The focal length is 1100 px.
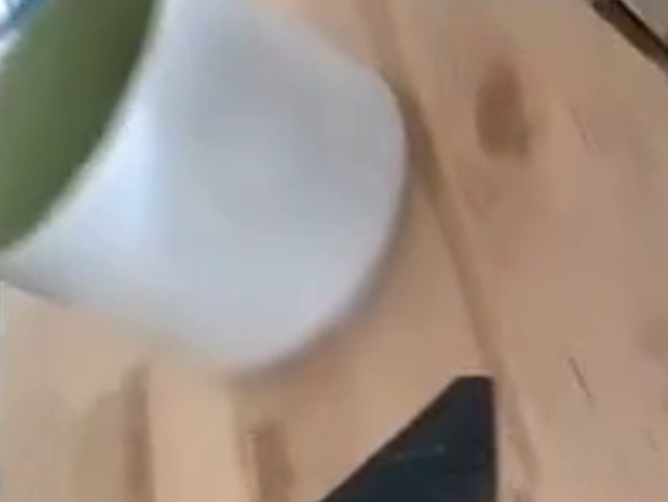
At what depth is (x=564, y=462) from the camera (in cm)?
23.9

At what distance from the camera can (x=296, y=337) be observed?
0.306 meters

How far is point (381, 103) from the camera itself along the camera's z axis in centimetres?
31.2

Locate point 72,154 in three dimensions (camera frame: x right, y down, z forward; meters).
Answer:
(-0.073, -0.028, 0.332)

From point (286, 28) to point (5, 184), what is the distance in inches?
3.55

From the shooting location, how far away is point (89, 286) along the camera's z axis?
0.278 metres

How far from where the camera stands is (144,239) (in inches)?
10.50

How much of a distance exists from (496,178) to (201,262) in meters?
0.080

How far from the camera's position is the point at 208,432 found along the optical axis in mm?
342

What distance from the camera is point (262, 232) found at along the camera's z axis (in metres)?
0.279

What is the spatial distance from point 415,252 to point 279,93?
5.9 centimetres

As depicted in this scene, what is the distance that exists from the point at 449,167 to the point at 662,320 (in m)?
0.091

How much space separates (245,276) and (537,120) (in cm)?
8.6

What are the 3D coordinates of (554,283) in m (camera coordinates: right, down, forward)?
(0.054, 0.008, 0.261)

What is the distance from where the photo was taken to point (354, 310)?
313mm

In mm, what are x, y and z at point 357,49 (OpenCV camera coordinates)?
(9, -66, 364)

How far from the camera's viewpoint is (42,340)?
444mm

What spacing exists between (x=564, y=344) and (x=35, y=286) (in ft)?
0.422
